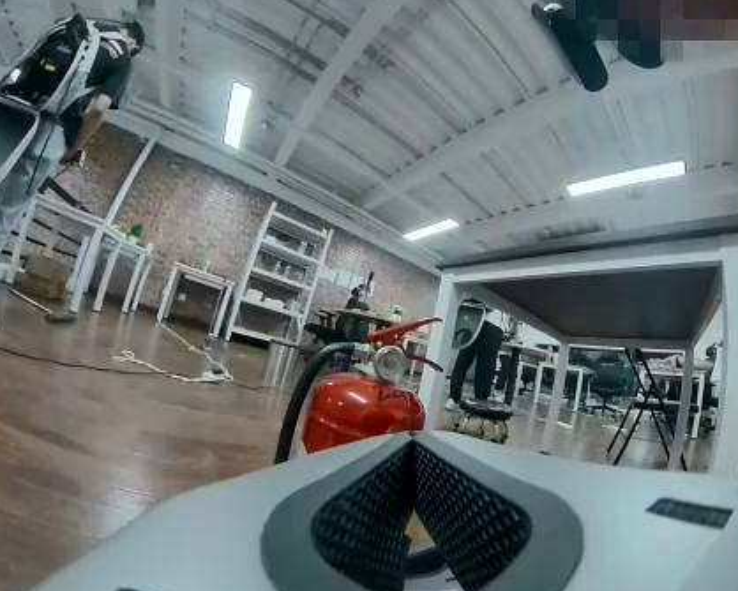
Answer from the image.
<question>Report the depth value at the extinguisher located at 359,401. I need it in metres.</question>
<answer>Maybe 0.25 m.</answer>
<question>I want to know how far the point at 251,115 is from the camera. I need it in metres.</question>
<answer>Somewhere near 3.31 m.</answer>
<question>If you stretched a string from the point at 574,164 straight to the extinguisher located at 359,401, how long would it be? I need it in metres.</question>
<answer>Approximately 3.77 m.</answer>
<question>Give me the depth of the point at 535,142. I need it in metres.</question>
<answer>2.43 m or so.</answer>
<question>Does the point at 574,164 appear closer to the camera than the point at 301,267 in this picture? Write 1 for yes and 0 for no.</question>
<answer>1</answer>
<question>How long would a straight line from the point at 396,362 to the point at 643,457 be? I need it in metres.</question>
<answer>My estimate is 2.25 m.</answer>
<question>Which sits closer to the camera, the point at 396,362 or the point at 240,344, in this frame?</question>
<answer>I'd say the point at 396,362.</answer>
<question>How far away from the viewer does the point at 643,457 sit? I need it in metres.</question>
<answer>Looks like 1.07 m.</answer>
